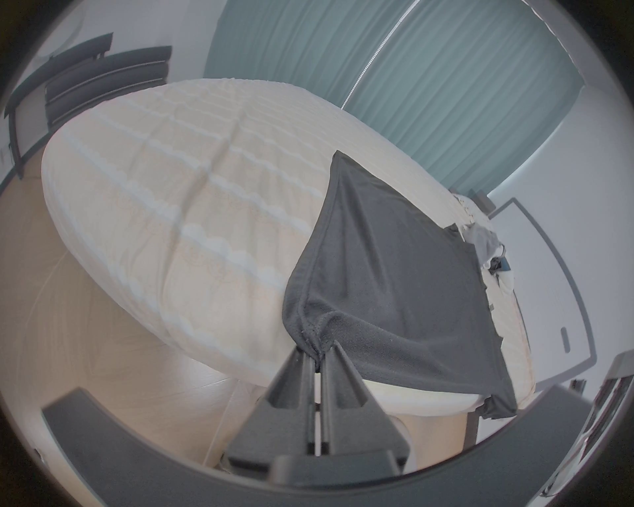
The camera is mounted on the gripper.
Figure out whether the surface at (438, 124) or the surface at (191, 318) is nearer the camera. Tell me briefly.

The surface at (191, 318), by the look of it.

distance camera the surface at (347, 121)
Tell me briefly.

I'd say 72.7 cm.

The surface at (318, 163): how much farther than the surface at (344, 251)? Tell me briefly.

Approximately 10.2 cm.

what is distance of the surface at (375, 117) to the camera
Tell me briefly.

The camera is 122.6 cm from the surface at (375, 117).

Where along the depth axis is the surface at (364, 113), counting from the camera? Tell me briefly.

Roughly 122.7 cm.

